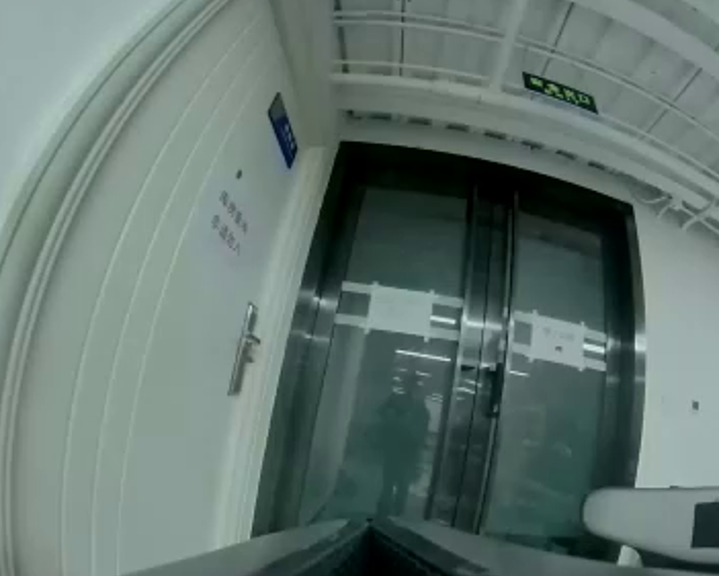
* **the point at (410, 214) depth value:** 181cm
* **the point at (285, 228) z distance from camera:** 131cm
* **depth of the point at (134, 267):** 57cm
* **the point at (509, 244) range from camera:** 165cm
